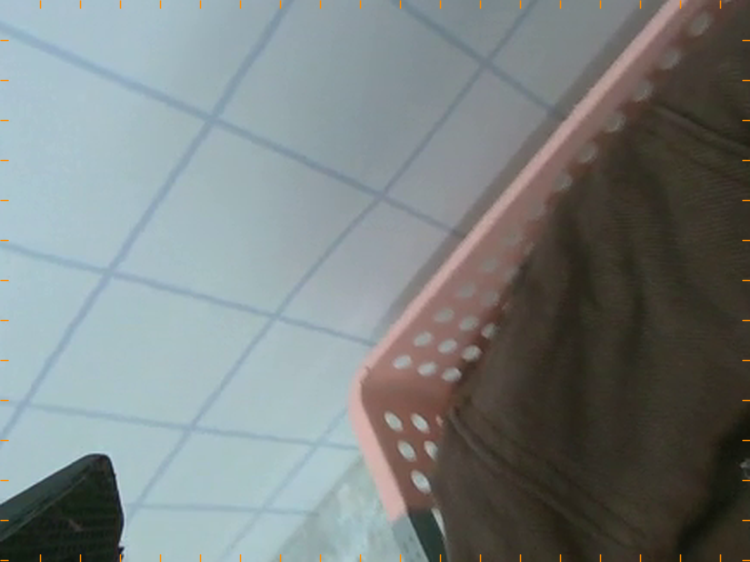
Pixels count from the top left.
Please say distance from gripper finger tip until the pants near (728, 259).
Straight-line range from the fingertips to the pants near (728, 259): 4.9 inches.

